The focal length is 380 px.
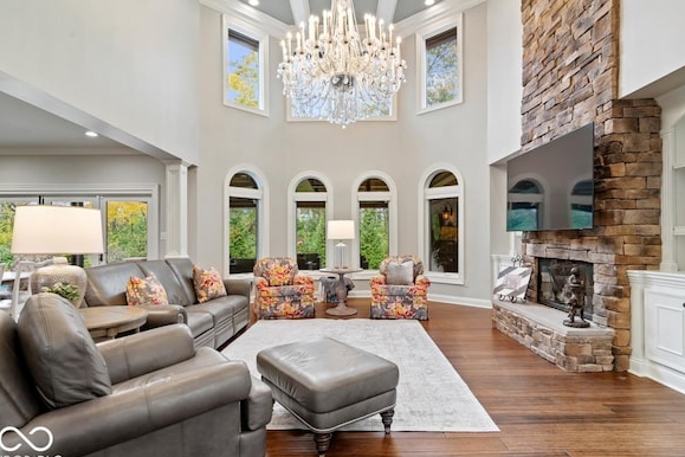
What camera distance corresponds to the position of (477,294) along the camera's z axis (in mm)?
6360

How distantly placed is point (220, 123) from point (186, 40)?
1.34 meters

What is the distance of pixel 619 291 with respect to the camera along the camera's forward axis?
337 cm

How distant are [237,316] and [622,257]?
162 inches

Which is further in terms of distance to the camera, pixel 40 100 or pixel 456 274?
pixel 456 274

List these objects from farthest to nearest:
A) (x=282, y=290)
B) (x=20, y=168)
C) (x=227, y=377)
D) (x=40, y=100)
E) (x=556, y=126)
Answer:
1. (x=20, y=168)
2. (x=282, y=290)
3. (x=556, y=126)
4. (x=40, y=100)
5. (x=227, y=377)

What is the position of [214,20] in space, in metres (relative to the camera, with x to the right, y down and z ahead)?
(-2.18, -3.55, 6.47)

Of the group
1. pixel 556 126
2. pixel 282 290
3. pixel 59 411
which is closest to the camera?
pixel 59 411

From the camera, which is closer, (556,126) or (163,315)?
(163,315)

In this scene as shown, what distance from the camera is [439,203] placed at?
7.01 metres

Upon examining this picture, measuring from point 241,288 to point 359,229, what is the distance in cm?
305

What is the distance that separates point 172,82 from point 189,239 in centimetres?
240

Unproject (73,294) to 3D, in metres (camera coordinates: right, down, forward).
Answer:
(-1.92, 0.47, 2.72)

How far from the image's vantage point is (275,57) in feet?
24.0

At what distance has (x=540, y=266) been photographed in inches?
188

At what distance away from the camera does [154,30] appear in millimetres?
4793

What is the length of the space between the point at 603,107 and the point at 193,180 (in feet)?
18.4

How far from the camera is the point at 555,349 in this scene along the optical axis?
351 centimetres

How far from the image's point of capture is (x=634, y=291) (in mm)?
3329

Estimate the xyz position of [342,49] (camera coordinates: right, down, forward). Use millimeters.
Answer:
(1, -1999, 4202)

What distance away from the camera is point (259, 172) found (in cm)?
710

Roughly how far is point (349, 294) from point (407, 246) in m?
1.46

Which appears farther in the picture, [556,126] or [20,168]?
[20,168]
